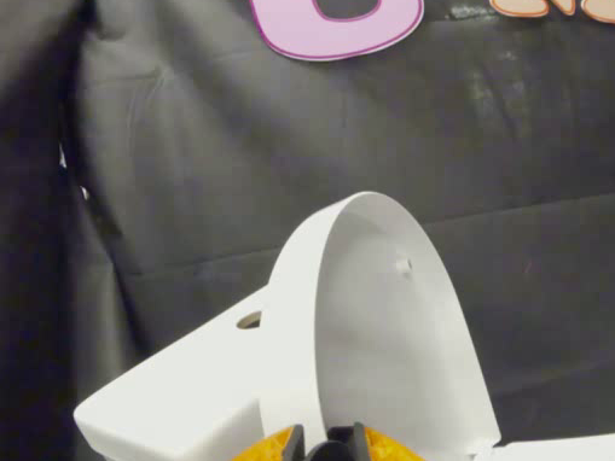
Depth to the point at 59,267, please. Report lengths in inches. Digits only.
19.6
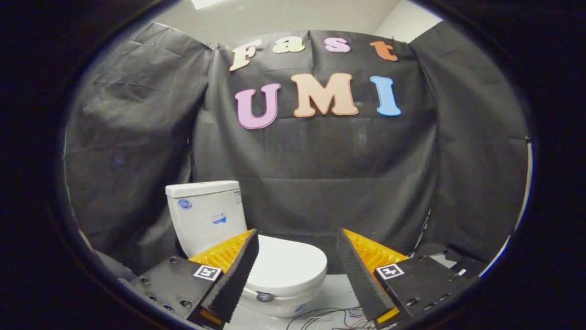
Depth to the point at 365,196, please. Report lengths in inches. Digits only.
31.0
